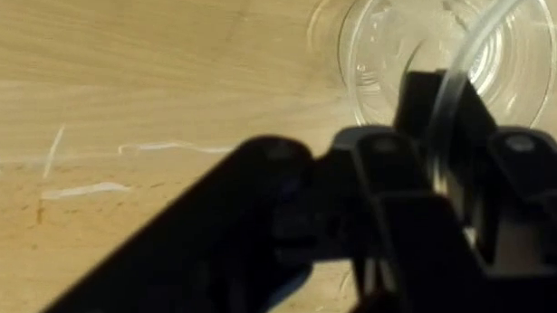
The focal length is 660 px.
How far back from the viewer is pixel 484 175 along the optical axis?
126 mm

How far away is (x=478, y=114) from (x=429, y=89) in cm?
1.6

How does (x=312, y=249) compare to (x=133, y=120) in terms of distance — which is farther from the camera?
(x=133, y=120)

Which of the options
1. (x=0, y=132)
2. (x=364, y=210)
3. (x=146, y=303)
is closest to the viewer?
(x=146, y=303)

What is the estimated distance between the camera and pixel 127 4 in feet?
1.130

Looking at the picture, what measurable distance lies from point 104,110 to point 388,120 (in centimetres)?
15.6

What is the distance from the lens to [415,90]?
152 mm

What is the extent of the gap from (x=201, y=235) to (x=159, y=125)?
0.266 metres

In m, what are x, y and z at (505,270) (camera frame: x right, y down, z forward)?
(0.039, 0.019, 0.114)

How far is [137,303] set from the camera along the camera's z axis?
89mm

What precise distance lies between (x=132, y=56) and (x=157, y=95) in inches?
0.94

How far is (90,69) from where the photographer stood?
34.8 cm

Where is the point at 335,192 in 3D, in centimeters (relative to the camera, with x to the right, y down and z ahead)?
(1.0, 0.6, 11.6)

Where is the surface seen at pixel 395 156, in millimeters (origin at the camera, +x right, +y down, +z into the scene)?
(22, 0, 123)

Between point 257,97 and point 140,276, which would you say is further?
point 257,97

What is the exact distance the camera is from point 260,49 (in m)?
0.361

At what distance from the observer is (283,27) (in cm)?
36.1

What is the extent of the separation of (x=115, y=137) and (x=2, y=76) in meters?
0.063

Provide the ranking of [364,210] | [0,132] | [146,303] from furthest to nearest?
[0,132]
[364,210]
[146,303]

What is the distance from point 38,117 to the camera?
34.9 centimetres

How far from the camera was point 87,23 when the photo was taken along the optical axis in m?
0.343

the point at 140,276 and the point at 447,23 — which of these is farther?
the point at 447,23
